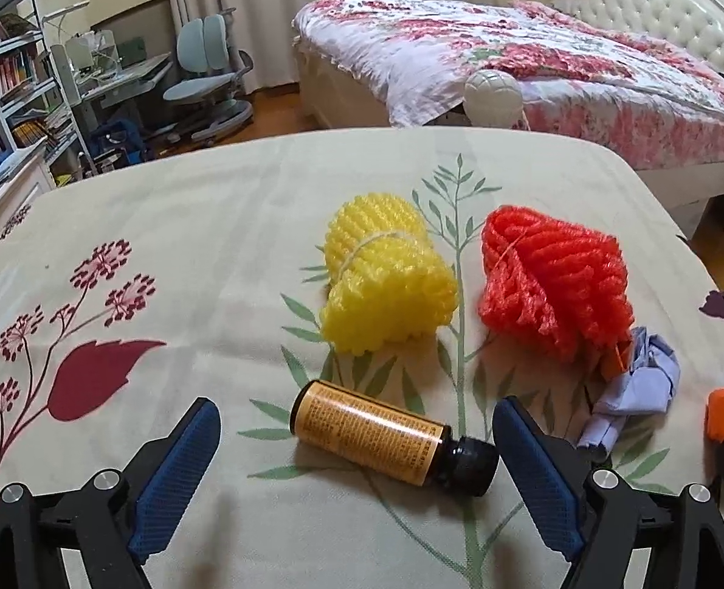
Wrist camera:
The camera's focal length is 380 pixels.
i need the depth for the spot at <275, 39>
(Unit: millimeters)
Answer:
2188 millimeters
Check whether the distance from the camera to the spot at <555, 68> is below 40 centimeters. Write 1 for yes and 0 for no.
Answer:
0
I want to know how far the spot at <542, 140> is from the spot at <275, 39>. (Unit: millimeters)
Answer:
2644 millimeters
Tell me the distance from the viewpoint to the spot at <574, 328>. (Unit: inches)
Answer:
4.7 inches
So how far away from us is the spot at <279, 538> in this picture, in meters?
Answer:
0.110 meters
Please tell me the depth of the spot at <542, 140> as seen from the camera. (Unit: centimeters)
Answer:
30.6 centimeters
